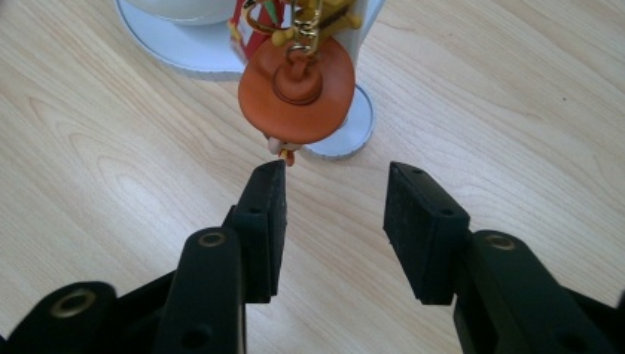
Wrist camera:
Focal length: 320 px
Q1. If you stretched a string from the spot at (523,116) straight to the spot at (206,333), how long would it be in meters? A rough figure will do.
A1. 0.26

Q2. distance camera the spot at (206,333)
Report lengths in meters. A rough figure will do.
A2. 0.05

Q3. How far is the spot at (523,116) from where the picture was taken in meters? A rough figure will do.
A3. 0.24

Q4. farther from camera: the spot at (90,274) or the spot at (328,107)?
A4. spot at (90,274)

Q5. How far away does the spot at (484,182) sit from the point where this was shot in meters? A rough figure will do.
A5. 0.23

